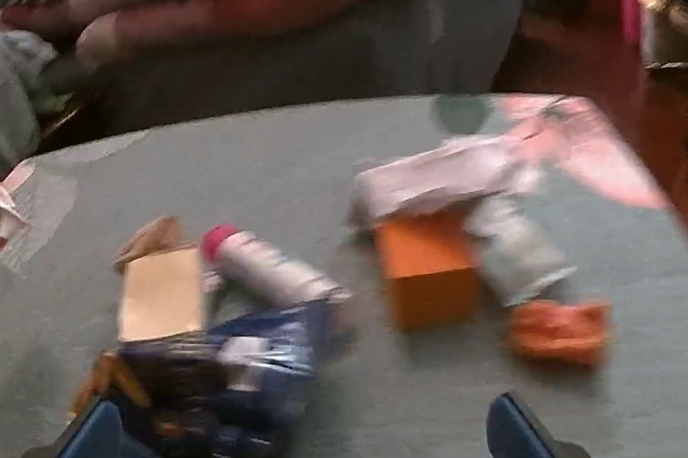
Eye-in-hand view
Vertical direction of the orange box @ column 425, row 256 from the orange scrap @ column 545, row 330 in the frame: up
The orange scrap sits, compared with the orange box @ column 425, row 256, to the right in the photo.
